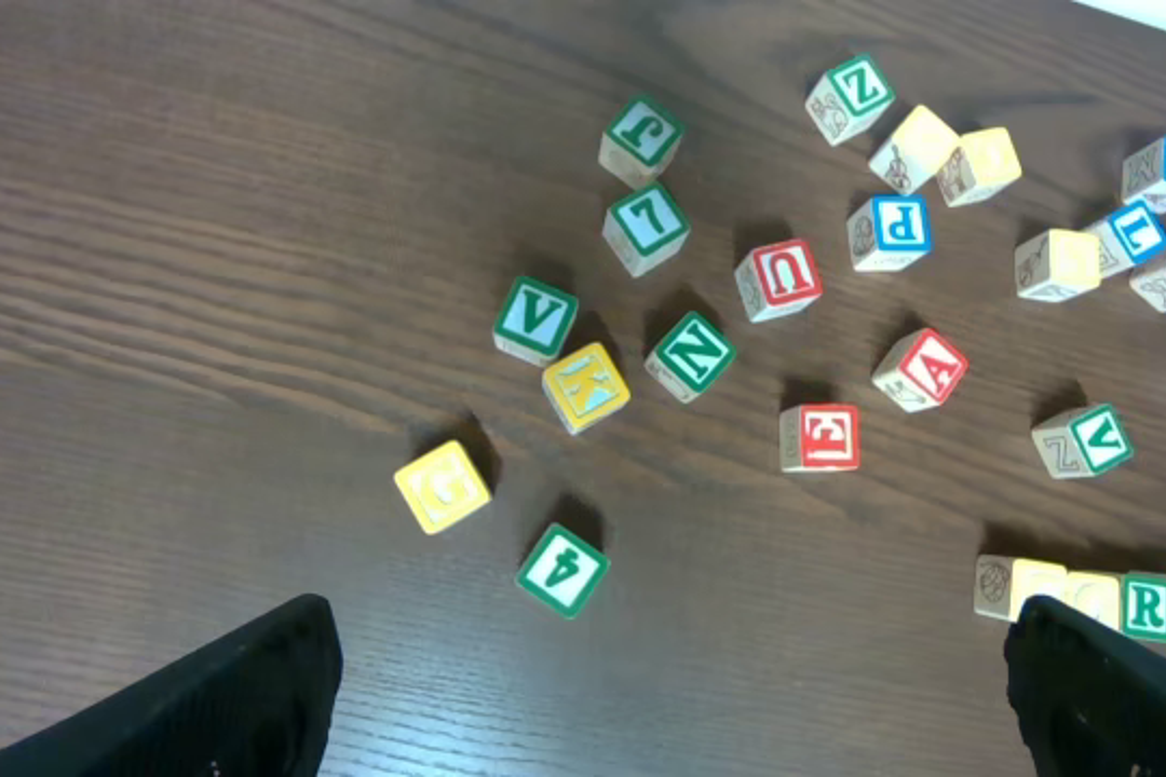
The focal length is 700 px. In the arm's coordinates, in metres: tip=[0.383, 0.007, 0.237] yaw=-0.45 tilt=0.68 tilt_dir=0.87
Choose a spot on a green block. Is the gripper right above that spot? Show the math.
Green block: pixel (564, 568)
Where the gripper would land: (563, 564)
Error right in the picture ~ 0.001 m
Error up in the picture ~ -0.002 m
Picture right, in the arm's axes = (cos(yaw), sin(yaw)) = (cos(-0.45), sin(-0.45)) = (0.900, -0.435)
Picture up, in the arm's axes = (-sin(yaw), cos(yaw)) = (0.435, 0.900)
Move = error right * picture right + error up * picture up = 0.001 * (0.900, -0.435) + (-0.002) * (0.435, 0.900) = (0.000, -0.002) m
New position = tip + move = (0.383, 0.007) + (0.000, -0.002) = (0.383, 0.005) m
Distance to move = sqrt(0.000**2 + (-0.002)**2) = 0.002 m
Lined up (within 0.02 m)? 0.002 < 0.02, so yes
